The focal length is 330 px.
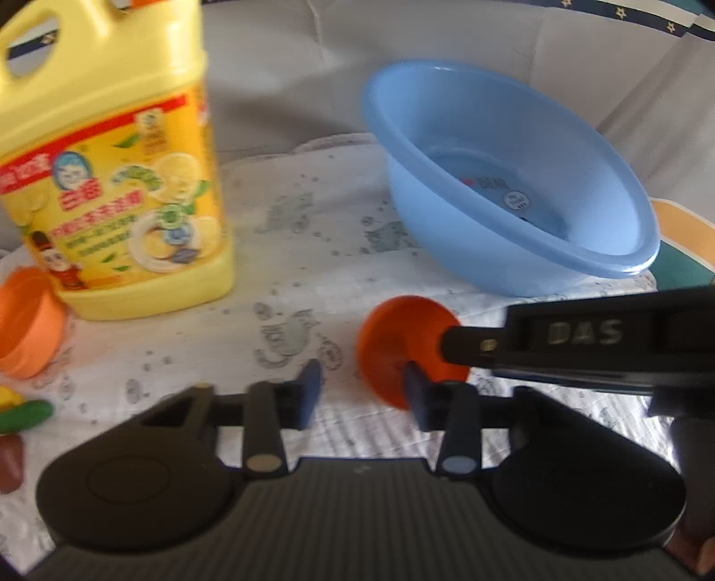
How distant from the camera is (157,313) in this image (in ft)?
0.660

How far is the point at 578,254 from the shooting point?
0.151 metres

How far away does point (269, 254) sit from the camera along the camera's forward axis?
249mm

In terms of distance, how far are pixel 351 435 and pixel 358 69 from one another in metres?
0.313

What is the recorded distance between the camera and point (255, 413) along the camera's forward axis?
0.267 ft

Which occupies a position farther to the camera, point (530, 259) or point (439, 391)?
point (530, 259)

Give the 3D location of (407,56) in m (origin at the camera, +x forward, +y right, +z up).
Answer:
(0.275, 0.047, 0.232)

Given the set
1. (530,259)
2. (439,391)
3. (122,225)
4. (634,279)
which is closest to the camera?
(439,391)

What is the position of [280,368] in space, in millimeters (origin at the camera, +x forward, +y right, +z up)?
(193, -48, -49)

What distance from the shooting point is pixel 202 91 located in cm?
13.4

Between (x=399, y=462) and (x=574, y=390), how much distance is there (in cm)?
20.6

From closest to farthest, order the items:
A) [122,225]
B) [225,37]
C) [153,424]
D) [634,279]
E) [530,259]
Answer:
1. [153,424]
2. [122,225]
3. [530,259]
4. [225,37]
5. [634,279]

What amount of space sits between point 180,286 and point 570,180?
37.9cm

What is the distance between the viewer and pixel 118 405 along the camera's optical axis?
6.35 inches

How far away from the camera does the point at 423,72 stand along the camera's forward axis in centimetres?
26.4

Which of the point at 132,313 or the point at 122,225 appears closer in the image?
the point at 122,225

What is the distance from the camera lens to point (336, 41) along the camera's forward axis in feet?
0.833

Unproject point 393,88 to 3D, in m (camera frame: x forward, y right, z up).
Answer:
(0.243, 0.028, 0.166)

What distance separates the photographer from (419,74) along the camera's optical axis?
26.4 centimetres

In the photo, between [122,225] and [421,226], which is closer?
[122,225]

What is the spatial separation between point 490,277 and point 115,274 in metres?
0.253

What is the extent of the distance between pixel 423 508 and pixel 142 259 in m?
0.192

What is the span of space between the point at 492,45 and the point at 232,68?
26.3 cm
